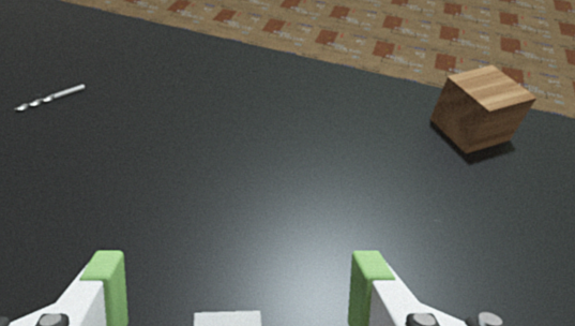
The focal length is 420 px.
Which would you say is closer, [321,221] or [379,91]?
[321,221]

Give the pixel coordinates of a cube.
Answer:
[481,108]

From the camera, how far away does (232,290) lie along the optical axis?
0.219 metres

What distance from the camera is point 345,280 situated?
23.0 cm

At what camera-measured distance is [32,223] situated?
23.3 centimetres

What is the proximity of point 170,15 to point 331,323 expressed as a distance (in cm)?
215.3

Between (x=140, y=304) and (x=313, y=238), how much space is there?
10.0 centimetres

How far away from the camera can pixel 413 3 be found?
2.327 metres

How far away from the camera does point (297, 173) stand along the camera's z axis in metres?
0.278

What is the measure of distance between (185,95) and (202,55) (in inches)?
2.34

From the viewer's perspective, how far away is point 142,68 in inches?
13.51

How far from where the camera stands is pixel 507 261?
0.248m

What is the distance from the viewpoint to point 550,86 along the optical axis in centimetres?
187.6

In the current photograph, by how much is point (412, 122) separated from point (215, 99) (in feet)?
0.494

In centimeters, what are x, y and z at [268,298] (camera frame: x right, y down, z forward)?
(-1.1, 6.9, 21.9)

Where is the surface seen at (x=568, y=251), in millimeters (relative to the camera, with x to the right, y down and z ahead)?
(155, 49, 257)
